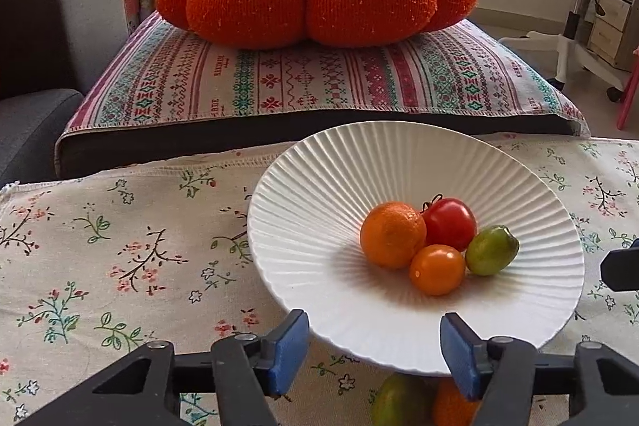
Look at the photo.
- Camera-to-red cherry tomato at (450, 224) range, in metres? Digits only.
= 0.257
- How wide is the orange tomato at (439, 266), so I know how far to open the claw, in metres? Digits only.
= 0.034
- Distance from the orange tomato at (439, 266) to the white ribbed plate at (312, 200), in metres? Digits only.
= 0.094
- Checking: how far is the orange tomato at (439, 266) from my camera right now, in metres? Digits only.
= 0.234
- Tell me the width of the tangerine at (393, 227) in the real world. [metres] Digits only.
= 0.037
